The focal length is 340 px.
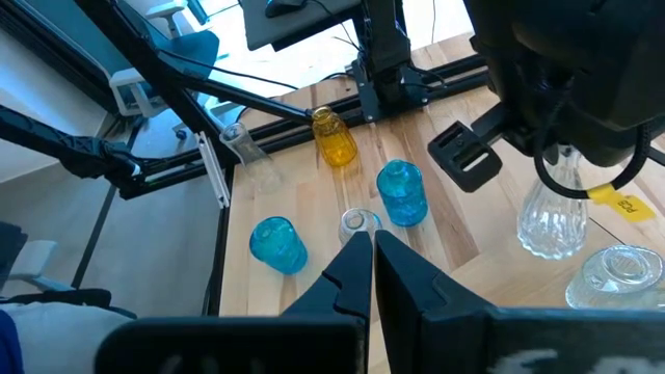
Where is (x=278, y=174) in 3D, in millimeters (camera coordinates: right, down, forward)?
(-116, -25, 653)

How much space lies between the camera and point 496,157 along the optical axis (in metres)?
0.24

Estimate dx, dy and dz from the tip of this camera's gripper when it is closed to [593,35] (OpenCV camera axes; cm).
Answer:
(8.7, -7.7, 1.9)

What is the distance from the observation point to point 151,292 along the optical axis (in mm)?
1694

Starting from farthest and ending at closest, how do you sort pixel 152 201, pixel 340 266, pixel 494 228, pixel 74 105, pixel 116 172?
pixel 74 105 > pixel 152 201 > pixel 116 172 > pixel 494 228 > pixel 340 266

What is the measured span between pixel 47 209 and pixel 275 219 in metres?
2.86

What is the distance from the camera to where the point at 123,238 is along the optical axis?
2.00m

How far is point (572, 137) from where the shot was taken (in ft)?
0.70

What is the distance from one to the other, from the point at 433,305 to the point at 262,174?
59.4 centimetres

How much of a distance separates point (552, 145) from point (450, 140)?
84mm

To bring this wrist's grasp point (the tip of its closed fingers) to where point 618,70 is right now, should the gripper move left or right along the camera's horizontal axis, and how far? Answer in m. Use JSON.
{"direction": "right", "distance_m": 0.096}

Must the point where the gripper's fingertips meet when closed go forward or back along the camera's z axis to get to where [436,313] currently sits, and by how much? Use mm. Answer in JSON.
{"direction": "back", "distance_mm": 52}

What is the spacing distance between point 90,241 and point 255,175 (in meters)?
2.04

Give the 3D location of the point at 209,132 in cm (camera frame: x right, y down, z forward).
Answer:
(-25.1, -10.5, 64.9)

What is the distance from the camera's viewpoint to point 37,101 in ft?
7.87

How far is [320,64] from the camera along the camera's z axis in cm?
218.1

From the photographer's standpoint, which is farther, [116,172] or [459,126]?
[116,172]

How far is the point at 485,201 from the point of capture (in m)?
0.50

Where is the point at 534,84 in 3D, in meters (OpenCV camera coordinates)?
(0.122, -0.064, 0.209)

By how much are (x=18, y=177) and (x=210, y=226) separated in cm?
237.8

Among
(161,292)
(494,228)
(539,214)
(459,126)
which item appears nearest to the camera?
(459,126)

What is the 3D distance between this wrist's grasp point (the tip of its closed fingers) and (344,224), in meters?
0.34

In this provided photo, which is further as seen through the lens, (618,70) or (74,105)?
(74,105)

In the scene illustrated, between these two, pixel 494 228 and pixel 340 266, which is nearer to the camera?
pixel 340 266

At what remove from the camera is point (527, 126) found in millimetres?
243

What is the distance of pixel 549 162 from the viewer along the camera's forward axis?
11.70 inches

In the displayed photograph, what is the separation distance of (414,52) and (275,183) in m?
0.43
